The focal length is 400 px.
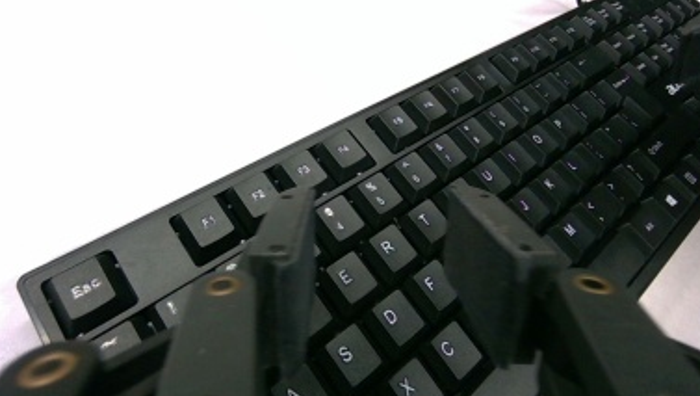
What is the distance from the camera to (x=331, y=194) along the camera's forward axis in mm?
146

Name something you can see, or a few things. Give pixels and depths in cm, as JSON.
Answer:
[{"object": "keyboard", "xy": [513, 144], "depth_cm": 17.6}]

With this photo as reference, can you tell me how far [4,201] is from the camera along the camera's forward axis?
0.137 m

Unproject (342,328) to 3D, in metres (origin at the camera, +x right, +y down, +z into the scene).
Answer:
(-0.002, 0.041, 0.128)

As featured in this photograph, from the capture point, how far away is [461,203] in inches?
3.65

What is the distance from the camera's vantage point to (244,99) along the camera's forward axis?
0.183 meters

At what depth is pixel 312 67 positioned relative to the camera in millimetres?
202

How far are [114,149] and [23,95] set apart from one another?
4.5 centimetres

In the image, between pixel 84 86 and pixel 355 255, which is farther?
pixel 84 86

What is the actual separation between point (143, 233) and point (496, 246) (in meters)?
0.104

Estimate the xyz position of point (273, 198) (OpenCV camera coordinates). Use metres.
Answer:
(-0.026, 0.000, 0.137)

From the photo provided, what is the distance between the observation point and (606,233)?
0.171 meters

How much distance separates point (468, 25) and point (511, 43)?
4.5 centimetres

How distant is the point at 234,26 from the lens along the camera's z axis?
0.669 ft

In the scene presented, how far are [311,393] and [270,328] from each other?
2.05 inches

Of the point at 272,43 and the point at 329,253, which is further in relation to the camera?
the point at 272,43

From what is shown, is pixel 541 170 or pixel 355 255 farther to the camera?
pixel 541 170

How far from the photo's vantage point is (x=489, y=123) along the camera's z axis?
7.10 inches
